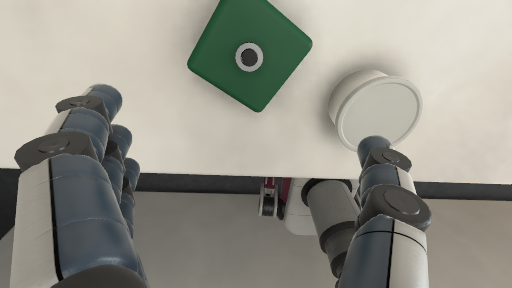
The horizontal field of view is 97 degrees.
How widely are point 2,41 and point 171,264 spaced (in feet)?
3.693

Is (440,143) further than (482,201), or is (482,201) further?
(482,201)

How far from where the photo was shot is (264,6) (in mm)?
212

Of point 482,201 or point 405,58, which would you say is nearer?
point 405,58

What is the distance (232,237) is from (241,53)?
48.11 inches

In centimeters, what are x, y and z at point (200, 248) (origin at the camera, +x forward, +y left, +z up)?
(121.2, 29.5, -55.5)

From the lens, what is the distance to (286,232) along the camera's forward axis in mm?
1336

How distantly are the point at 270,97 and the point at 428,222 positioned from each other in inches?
7.99

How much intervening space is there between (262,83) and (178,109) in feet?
0.467

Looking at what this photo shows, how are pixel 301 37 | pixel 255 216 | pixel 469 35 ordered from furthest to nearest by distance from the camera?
pixel 255 216 > pixel 469 35 > pixel 301 37

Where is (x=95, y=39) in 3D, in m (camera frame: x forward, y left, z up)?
(0.274, 0.193, 0.126)

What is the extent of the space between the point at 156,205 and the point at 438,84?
1.487 metres

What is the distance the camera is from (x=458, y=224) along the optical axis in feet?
4.888

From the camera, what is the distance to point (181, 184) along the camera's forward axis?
157.7 centimetres

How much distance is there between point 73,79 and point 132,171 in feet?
0.838

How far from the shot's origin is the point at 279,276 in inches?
44.18

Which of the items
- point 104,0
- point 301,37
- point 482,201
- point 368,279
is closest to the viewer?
point 368,279

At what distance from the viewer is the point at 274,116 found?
341mm

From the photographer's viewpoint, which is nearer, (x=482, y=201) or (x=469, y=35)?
(x=469, y=35)

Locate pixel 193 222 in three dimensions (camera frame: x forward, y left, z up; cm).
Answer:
(134.3, 36.8, -46.2)

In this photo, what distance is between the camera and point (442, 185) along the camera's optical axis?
169.0 centimetres

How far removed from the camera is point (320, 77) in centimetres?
31.1

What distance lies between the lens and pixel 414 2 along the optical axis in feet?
0.875
